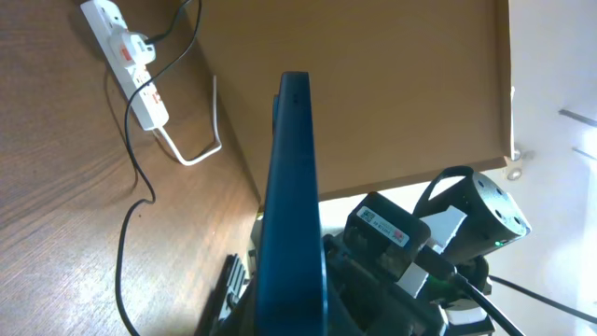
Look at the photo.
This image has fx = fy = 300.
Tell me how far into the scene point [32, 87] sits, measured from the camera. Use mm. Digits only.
343
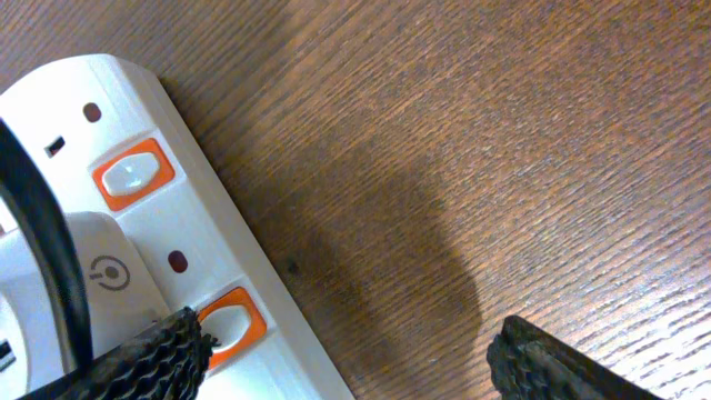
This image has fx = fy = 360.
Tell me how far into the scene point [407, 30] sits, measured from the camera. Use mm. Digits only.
115
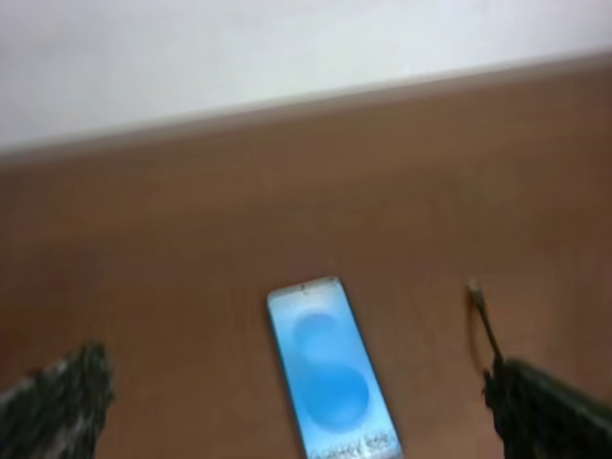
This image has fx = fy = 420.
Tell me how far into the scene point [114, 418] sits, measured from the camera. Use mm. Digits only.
340
